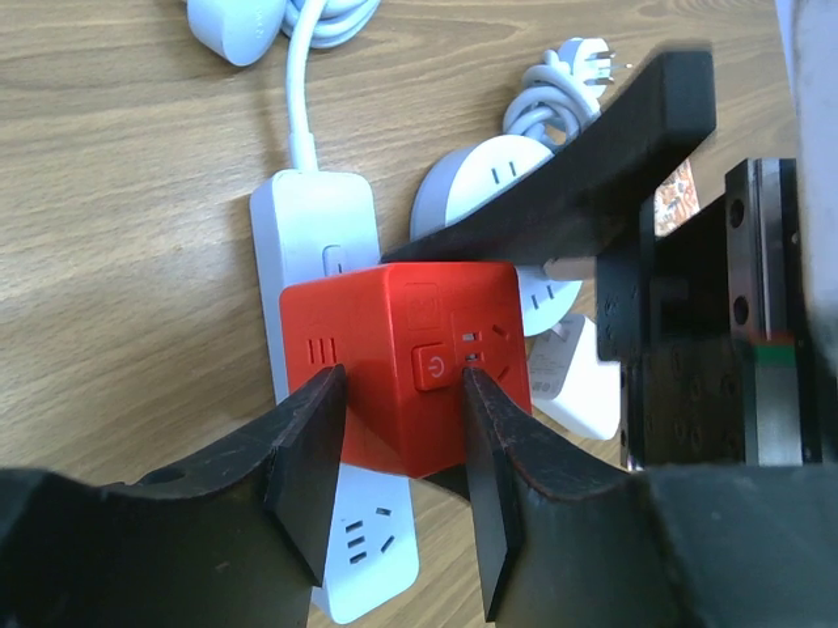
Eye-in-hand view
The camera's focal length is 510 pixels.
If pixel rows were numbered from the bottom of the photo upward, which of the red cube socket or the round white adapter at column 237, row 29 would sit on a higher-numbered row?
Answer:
the round white adapter
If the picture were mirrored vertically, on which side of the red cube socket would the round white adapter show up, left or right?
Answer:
left
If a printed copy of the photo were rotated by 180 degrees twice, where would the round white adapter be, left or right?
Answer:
left
